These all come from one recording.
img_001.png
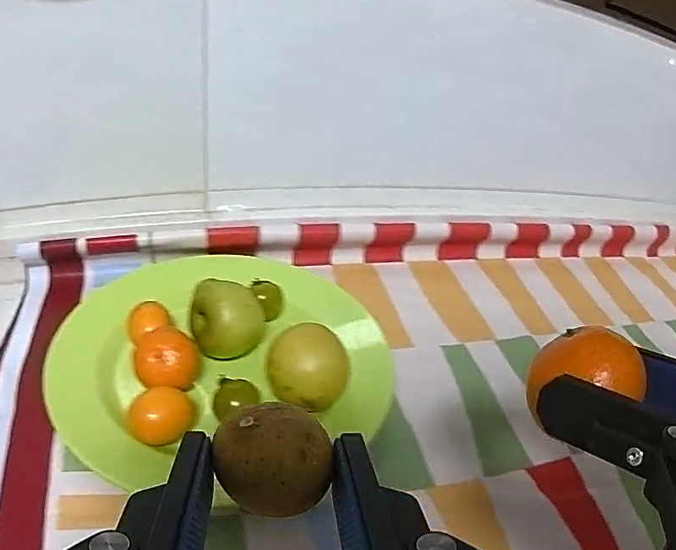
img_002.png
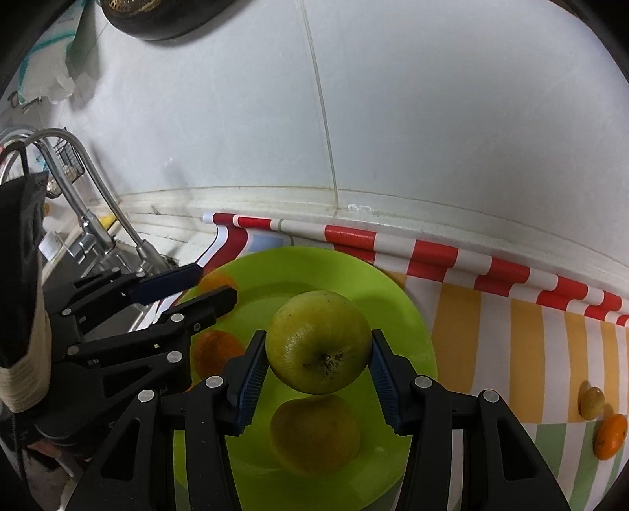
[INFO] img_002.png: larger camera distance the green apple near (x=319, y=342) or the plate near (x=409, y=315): the plate
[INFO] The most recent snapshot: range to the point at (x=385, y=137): 6 inches
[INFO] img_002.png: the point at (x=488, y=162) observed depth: 5 inches
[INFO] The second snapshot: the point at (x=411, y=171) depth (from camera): 6 inches
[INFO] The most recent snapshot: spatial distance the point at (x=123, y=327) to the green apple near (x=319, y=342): 12 inches
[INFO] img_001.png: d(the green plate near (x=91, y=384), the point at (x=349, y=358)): 7 inches
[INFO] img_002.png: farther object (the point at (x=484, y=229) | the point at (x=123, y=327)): the point at (x=123, y=327)
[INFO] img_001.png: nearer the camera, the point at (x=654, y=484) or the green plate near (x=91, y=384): the point at (x=654, y=484)
